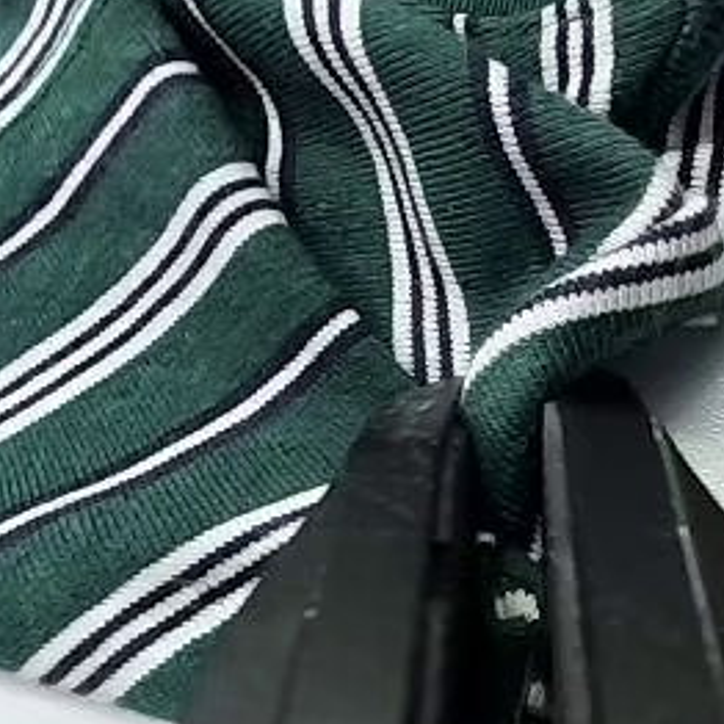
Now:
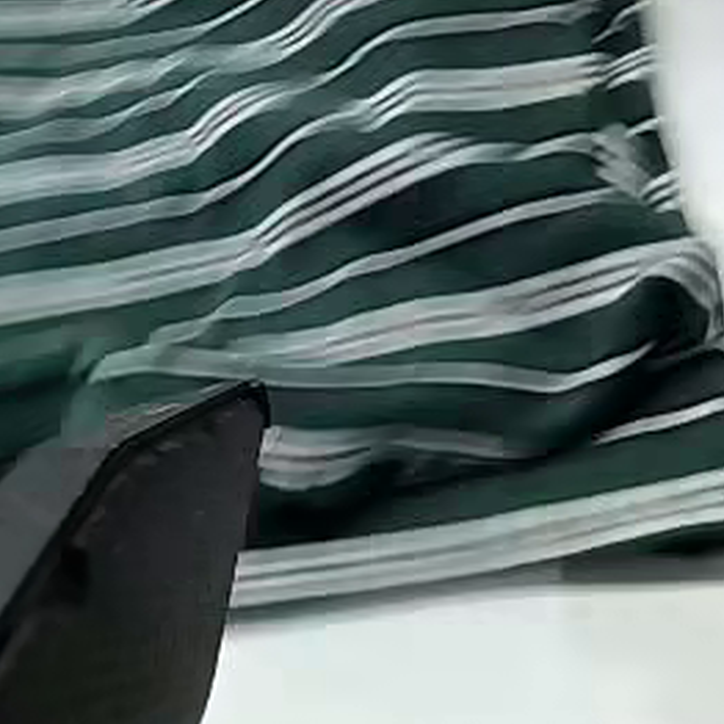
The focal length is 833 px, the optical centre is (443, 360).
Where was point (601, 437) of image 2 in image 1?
moved
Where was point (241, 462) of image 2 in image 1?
on the gripper
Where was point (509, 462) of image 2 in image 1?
moved
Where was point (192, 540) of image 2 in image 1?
on the gripper
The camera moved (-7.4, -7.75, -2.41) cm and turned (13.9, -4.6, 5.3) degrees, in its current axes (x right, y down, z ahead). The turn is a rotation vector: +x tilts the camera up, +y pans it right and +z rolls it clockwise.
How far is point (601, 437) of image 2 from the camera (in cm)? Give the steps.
Same point in image 1: it moved, so can't triangulate
Depth by eye ≈ 17.1 cm
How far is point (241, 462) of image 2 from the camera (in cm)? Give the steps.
Same point in image 1: it moves with the camera, so can't triangulate
Depth by eye ≈ 9.5 cm
